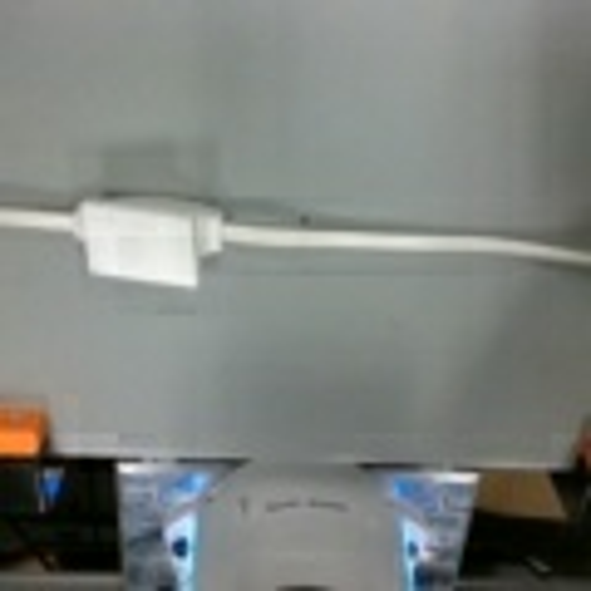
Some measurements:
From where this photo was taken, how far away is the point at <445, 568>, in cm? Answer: It's roughly 57.7 cm from the lens.
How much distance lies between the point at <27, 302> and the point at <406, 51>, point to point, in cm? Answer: Around 19.0 cm.
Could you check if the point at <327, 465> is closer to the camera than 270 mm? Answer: No.
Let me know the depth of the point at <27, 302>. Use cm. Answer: About 32.7 cm from the camera.
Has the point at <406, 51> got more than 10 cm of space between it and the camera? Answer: Yes.
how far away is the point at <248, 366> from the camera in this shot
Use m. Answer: 0.348 m.
